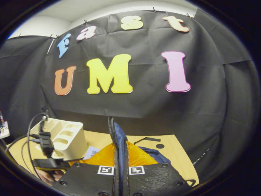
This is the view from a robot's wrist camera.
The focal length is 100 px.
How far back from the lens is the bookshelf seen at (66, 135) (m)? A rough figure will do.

approximately 0.36 metres

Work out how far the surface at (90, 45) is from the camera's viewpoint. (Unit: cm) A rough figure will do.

approximately 65 centimetres

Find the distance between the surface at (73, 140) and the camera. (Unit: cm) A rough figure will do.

approximately 31 centimetres

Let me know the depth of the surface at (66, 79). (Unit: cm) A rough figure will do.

approximately 69 centimetres

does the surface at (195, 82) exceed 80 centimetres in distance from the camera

no

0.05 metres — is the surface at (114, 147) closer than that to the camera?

no

